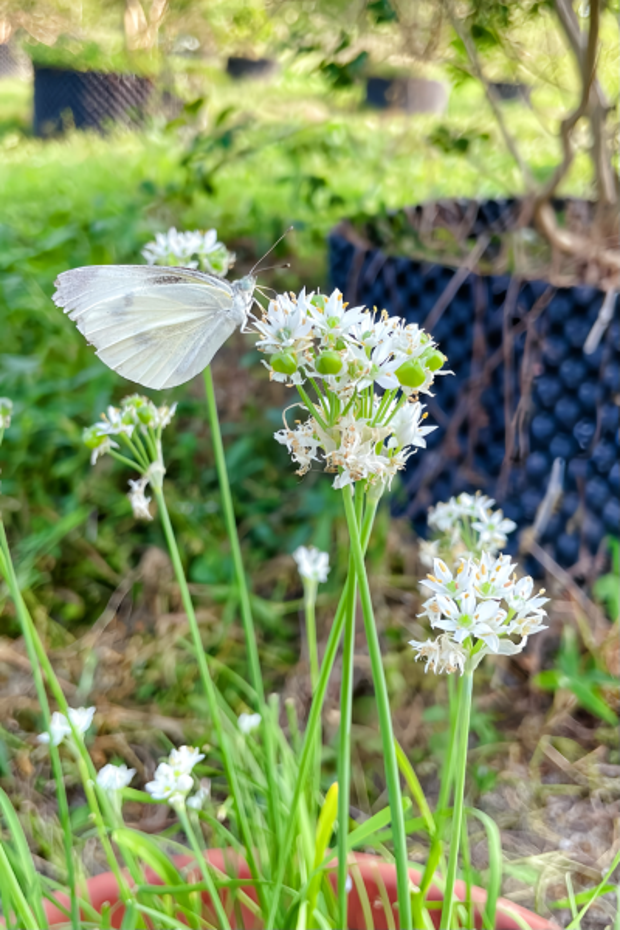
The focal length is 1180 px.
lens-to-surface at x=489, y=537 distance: 0.283 m
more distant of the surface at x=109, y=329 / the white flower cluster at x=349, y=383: The surface at x=109, y=329
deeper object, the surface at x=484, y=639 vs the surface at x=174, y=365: The surface at x=174, y=365
